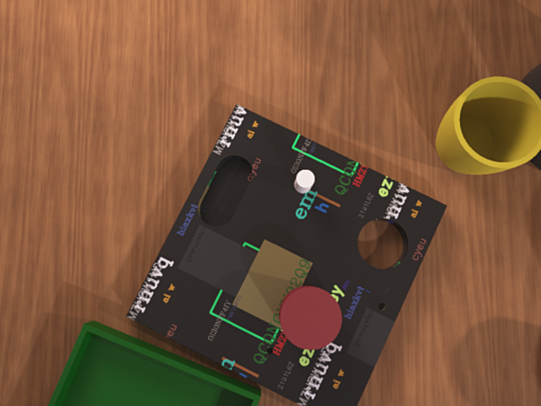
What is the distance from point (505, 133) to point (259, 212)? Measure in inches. 9.4
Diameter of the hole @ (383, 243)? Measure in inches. 1.8
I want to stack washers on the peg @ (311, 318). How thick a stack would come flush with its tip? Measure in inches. 1.5
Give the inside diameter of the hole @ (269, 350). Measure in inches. 0.2
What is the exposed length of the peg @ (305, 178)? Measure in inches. 1.2
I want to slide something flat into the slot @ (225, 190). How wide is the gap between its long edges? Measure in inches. 1.3
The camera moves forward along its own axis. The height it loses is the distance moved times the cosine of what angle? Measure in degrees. 8
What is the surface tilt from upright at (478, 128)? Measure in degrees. 89
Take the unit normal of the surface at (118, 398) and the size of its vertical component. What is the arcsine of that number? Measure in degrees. 90
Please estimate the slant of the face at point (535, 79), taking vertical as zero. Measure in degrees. 2
